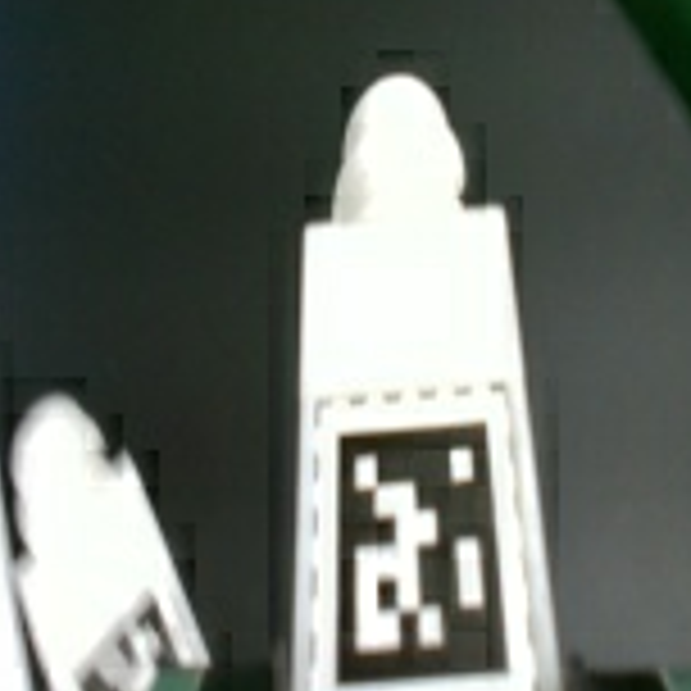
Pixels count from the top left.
The spot at pixel column 679, row 347: less than 40 centimetres from camera? Return a boolean.
true
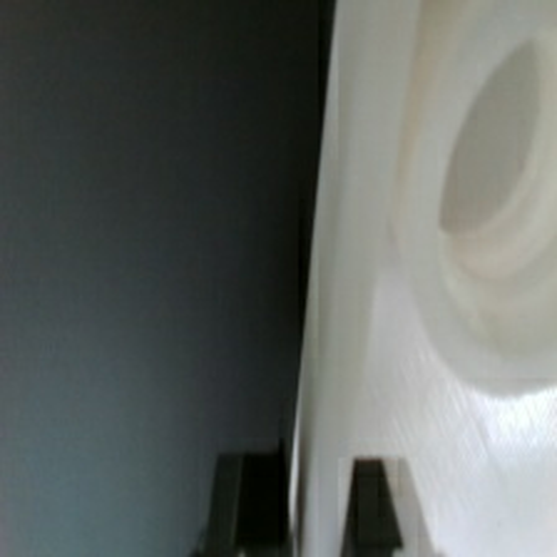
The spot at pixel column 145, row 63: less than 4 centimetres from camera? Return a boolean.
false
